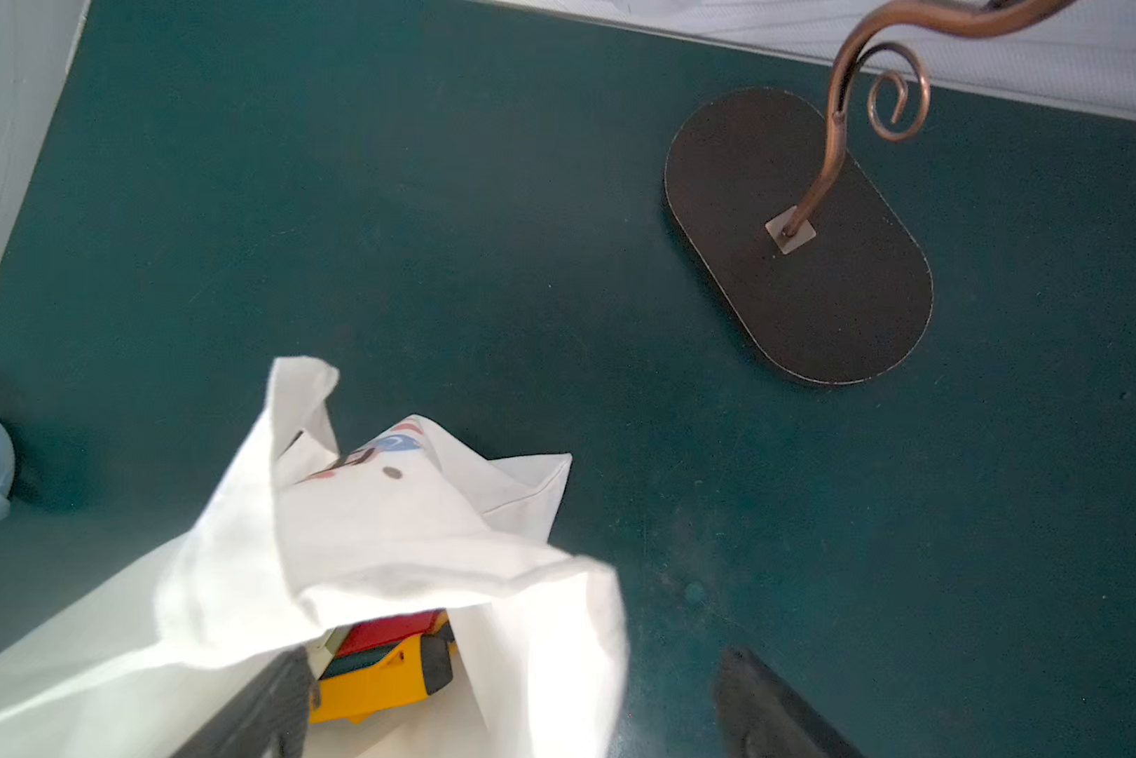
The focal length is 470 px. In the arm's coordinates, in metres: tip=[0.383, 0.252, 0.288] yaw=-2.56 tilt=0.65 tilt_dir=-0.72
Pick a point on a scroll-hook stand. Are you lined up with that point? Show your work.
Scroll-hook stand: at (802, 277)
Going straight down, the gripper lands at: (574, 545)
Error right in the picture ≈ 0.162 m
Error up in the picture ≈ 0.178 m
Picture right, in the arm's axes = (cos(yaw), sin(yaw)) = (cos(-2.56), sin(-2.56)) = (-0.836, -0.549)
Picture up, in the arm's axes = (-sin(yaw), cos(yaw)) = (0.549, -0.836)
Move = error right * picture right + error up * picture up = 0.162 * (-0.836, -0.549) + 0.178 * (0.549, -0.836) = (-0.038, -0.238) m
Goal = tip + move = (0.383, 0.252) + (-0.038, -0.238) = (0.345, 0.014) m
Length of the move = sqrt((-0.038)^2 + (-0.238)^2) = 0.241 m
Lined up (within 0.02 m)? 0.241 >= 0.02, so no
